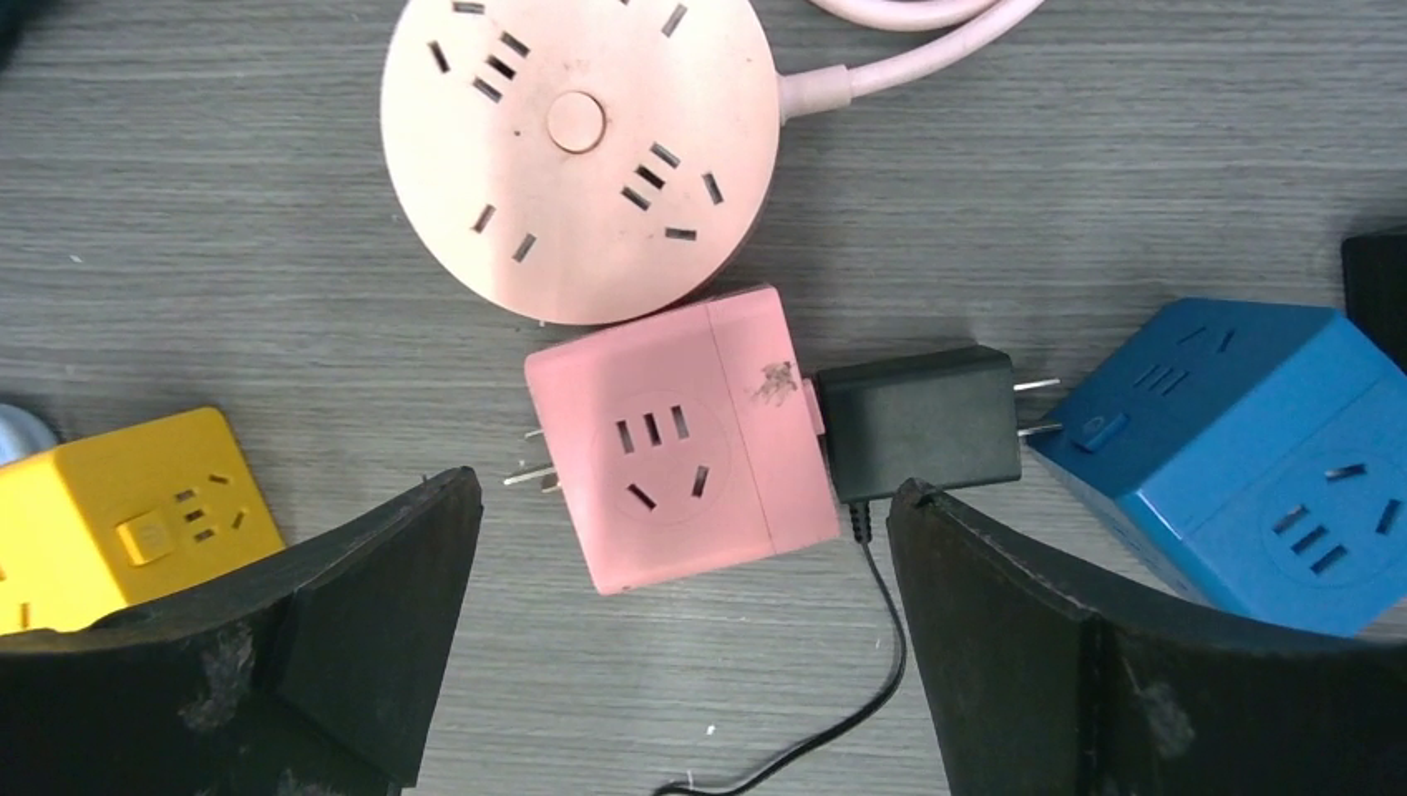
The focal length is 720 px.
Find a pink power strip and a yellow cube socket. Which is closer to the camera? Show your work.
Pink power strip: pixel (676, 397), depth ≈ 15.6 cm
Yellow cube socket: pixel (133, 513), depth ≈ 18.5 cm
Depths: 15.6 < 18.5
Answer: pink power strip
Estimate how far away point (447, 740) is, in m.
0.245
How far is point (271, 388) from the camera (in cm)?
22.5
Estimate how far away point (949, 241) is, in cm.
20.2
